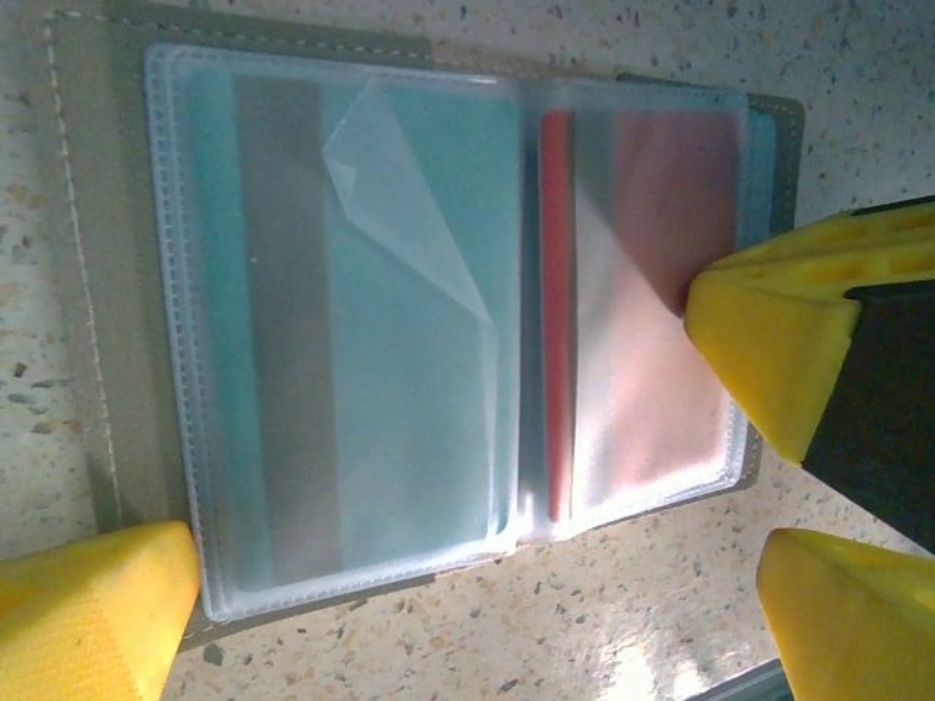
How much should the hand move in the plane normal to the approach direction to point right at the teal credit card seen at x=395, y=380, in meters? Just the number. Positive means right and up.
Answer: [-0.015, 0.021]
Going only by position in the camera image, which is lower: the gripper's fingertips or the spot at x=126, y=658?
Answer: The spot at x=126, y=658.
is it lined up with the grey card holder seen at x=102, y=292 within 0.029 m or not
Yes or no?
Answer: No.
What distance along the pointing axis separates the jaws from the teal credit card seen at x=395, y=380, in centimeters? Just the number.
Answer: 2.2
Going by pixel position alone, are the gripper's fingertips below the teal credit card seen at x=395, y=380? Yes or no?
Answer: Yes.
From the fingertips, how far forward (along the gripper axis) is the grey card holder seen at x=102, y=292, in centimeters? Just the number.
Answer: 1.3
